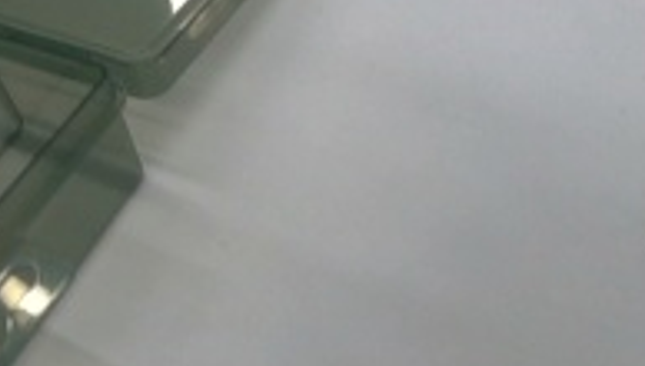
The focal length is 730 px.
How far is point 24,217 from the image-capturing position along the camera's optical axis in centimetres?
15.1

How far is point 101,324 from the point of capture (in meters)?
0.176

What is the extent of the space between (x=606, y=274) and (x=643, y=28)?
83mm

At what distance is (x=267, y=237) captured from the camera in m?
0.186

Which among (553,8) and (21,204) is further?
(553,8)

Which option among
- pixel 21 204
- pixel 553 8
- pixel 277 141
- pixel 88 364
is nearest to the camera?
pixel 21 204

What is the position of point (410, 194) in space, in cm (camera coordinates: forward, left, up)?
(19.0, -2.2, -0.3)

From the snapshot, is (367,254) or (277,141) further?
(277,141)

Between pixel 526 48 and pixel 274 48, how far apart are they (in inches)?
2.97

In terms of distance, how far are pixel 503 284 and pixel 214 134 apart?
8.7 cm

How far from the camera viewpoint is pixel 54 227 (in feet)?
0.547

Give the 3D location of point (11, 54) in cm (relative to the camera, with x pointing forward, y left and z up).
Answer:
(17.9, 8.1, 3.3)

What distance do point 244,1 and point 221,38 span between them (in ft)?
0.058

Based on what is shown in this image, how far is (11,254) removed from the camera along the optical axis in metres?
0.152

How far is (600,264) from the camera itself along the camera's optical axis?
6.90 inches

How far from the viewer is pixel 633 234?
7.05 inches

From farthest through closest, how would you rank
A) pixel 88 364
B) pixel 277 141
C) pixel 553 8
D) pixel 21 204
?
1. pixel 553 8
2. pixel 277 141
3. pixel 88 364
4. pixel 21 204

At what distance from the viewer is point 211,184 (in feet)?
0.645

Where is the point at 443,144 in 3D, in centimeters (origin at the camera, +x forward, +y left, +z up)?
(19.8, -3.2, 1.1)

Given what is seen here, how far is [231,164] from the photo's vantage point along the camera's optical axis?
0.656 feet

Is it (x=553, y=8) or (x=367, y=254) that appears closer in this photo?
(x=367, y=254)

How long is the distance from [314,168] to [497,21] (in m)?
0.076

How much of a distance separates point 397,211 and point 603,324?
5.2 cm
